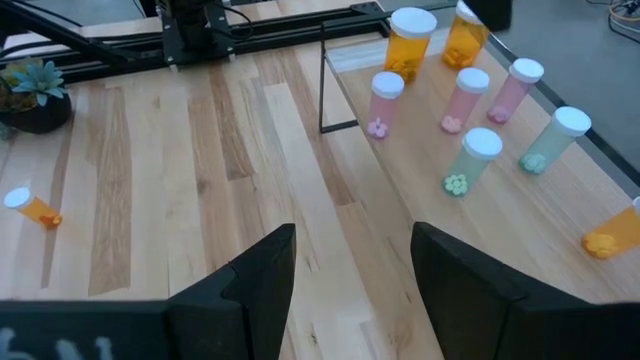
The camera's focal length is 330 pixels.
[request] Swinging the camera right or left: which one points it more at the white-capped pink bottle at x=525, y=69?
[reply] Right.
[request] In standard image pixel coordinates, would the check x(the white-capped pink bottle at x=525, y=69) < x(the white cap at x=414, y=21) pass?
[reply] No.
